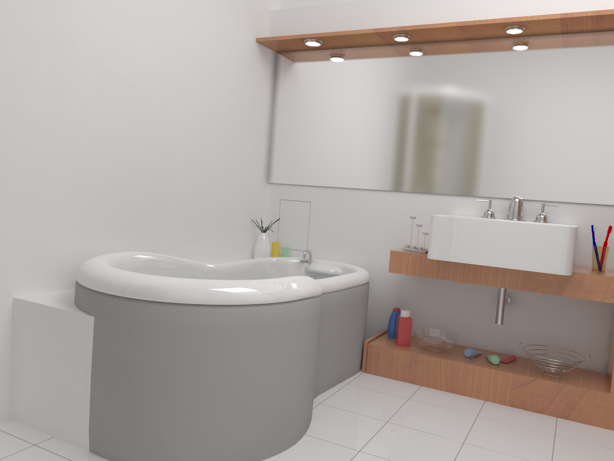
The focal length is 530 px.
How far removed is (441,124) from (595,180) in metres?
0.88

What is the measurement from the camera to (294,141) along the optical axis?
358 centimetres

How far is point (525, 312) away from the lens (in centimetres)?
295

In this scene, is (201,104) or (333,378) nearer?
(333,378)

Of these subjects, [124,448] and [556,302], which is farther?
[556,302]

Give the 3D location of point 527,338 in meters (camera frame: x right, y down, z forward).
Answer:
(1.22, 0.60, 2.95)

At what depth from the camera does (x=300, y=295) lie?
6.57 feet

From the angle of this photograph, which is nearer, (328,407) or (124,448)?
(124,448)

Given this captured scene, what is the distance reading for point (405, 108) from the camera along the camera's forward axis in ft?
10.6

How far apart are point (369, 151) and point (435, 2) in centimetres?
92

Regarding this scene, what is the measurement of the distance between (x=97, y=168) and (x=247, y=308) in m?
1.06

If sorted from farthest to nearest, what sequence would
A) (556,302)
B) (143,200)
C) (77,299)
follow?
(556,302) > (143,200) > (77,299)

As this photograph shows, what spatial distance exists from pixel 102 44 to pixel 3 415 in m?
1.60

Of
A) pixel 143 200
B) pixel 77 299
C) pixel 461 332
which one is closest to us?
pixel 77 299

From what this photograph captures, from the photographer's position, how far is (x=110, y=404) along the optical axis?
185 cm

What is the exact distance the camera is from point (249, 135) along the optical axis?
3428mm

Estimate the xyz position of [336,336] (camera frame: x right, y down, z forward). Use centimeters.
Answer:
(15, 54, 271)

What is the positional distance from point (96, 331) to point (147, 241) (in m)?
0.89

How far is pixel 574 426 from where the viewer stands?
2468mm

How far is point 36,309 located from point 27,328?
94 millimetres

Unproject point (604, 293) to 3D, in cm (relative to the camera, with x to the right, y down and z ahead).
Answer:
(137, 29, 246)

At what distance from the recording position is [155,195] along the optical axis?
2.73 metres

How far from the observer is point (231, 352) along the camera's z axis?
183 cm
